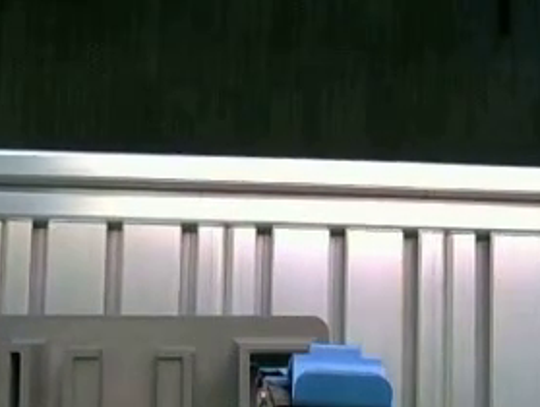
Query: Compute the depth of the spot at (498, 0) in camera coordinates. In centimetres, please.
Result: 130.8 centimetres
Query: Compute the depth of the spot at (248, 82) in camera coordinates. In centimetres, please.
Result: 126.3 centimetres
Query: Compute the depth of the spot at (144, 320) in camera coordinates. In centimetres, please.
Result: 39.1 centimetres
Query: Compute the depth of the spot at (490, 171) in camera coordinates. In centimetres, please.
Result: 42.1 centimetres
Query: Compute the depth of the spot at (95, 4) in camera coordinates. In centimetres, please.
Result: 127.7 centimetres
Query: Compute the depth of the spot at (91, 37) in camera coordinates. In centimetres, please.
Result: 126.7 centimetres
